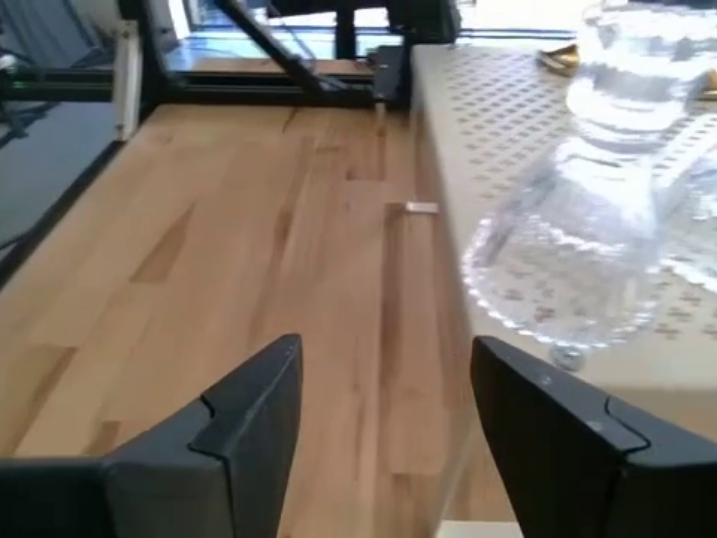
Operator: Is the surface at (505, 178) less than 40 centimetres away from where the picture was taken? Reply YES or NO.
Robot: YES
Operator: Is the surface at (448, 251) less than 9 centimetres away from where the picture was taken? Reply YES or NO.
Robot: NO
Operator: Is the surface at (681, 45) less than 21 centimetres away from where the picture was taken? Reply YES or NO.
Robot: YES
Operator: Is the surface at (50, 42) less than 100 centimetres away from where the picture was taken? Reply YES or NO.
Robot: NO
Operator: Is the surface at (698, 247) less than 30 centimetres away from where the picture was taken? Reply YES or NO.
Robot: YES
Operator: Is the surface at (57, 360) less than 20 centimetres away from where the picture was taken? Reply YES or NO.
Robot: NO
